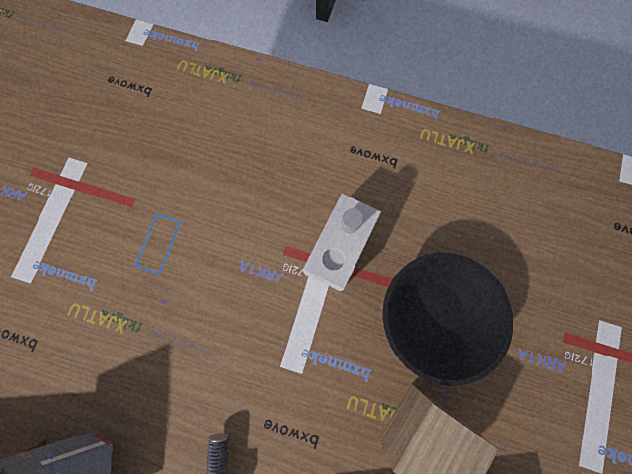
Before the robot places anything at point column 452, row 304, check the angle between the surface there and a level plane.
0°.

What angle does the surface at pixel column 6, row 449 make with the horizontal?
90°.

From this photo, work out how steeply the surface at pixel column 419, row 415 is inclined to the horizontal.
89°.

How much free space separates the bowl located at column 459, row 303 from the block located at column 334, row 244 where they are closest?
0.03m.

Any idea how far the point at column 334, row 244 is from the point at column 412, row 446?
0.15m.

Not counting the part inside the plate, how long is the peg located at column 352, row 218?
0.02m.

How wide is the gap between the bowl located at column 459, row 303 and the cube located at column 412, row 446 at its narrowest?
0.01m.

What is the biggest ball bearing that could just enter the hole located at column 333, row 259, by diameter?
0.02m.

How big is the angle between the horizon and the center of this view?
79°.

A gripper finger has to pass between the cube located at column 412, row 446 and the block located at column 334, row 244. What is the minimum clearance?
0.10m.

